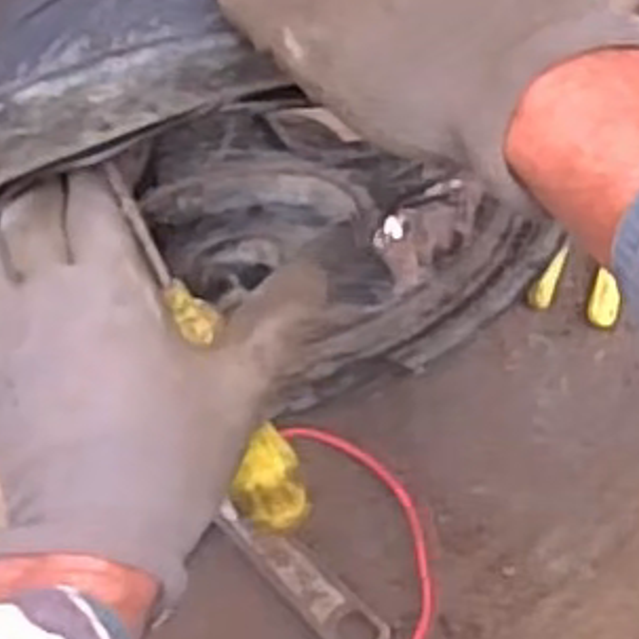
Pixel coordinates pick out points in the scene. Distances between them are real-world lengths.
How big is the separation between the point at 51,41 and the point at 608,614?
430 millimetres

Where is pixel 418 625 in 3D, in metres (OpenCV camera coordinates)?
(0.054, 0.166, 0.713)

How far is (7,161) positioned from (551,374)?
368mm

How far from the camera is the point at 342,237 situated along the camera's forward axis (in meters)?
0.60

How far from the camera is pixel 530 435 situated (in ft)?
2.37

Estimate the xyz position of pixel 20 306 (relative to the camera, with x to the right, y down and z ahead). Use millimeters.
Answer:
(-104, -4, 475)

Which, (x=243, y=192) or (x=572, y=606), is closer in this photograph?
(x=243, y=192)

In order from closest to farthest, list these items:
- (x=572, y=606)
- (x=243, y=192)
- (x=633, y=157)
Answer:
1. (x=633, y=157)
2. (x=243, y=192)
3. (x=572, y=606)

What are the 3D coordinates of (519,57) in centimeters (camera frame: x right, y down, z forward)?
(5.4, -7.0, 35.6)

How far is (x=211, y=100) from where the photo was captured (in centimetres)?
44.3

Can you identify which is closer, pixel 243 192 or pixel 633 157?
pixel 633 157

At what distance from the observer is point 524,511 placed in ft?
2.35

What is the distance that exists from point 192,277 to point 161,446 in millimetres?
136

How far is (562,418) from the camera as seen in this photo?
0.72 meters

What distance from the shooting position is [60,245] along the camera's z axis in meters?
0.48

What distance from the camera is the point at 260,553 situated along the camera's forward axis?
72.1 centimetres

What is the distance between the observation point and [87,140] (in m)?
0.44

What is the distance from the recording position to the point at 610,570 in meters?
0.70

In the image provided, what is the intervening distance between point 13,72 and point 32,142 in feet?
0.07

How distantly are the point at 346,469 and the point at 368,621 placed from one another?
0.09m

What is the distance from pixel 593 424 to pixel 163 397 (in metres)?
0.33

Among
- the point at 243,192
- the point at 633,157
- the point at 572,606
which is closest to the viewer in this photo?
the point at 633,157
